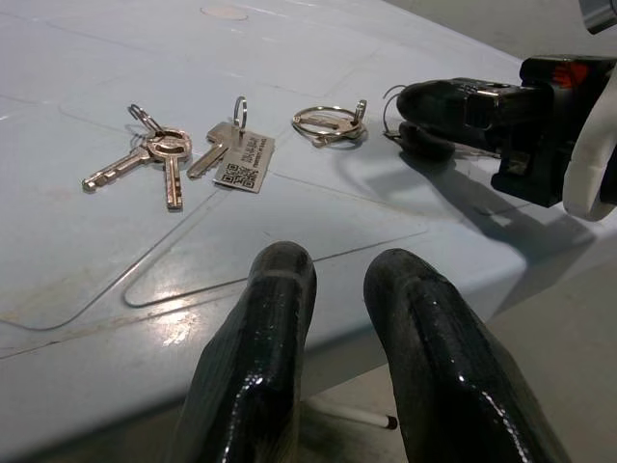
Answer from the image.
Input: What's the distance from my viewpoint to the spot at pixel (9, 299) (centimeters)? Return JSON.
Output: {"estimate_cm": 11.0}
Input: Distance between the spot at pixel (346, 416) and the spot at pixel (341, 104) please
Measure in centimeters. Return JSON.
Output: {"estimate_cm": 74.5}
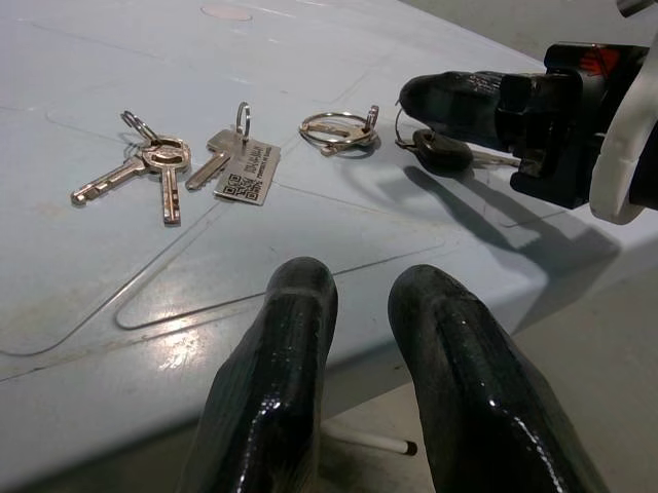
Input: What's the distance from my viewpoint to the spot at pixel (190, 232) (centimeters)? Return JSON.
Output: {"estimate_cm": 14.9}
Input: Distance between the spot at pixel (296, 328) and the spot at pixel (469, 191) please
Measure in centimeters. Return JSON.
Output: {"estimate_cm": 17.3}
